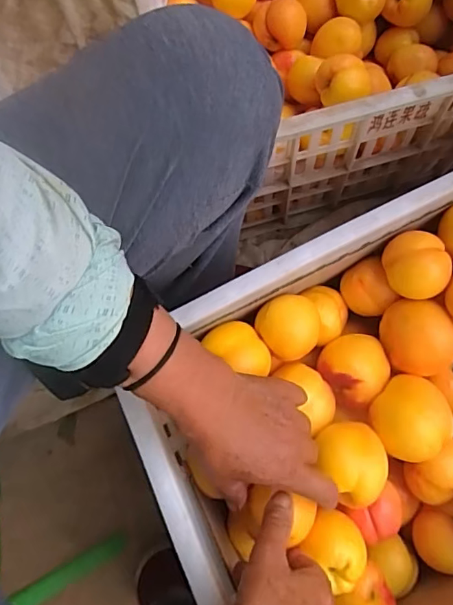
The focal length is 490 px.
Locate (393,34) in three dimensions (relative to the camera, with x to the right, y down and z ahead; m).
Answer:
(0.230, -0.367, 0.604)

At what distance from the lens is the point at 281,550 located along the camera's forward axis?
1.246 ft

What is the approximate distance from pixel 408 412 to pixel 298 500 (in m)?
0.128

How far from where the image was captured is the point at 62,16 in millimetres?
814

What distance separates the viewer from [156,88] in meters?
0.281

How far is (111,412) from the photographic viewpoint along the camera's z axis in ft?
2.413

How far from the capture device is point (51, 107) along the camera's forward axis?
29.8 cm

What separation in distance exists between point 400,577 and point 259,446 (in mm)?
245

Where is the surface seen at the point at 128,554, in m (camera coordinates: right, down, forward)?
(-0.117, 0.303, 0.690)

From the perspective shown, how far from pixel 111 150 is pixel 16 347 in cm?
13.1

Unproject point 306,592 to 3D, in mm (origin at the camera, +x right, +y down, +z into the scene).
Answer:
(56, 190, 367)

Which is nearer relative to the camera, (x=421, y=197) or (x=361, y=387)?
(x=421, y=197)

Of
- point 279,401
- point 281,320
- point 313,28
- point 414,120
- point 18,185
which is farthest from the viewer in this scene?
point 313,28

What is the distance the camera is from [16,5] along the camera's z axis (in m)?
0.828

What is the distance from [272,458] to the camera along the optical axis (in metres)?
0.399

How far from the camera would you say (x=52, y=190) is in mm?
298

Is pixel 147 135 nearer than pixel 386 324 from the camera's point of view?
Yes

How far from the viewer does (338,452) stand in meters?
0.465

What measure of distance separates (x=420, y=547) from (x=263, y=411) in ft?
0.857

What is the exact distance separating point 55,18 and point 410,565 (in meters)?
0.943

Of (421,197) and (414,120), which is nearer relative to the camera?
(421,197)

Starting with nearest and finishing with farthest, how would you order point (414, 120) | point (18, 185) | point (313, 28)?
point (18, 185), point (414, 120), point (313, 28)

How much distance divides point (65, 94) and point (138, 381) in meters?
0.191
